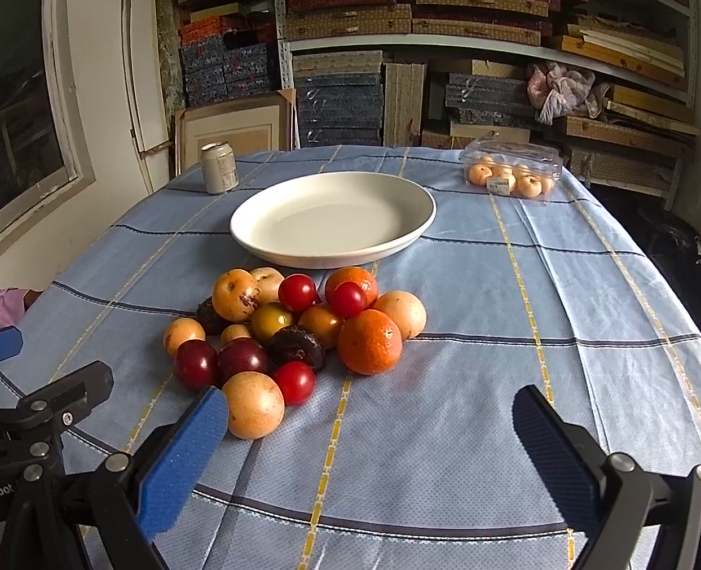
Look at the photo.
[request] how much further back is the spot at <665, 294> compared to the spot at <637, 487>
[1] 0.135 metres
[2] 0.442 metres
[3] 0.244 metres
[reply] [3] 0.244 metres
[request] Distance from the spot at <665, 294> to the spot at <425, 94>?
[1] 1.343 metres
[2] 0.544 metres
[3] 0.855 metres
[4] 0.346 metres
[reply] [1] 1.343 metres
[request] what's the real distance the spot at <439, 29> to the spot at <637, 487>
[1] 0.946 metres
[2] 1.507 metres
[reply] [2] 1.507 metres
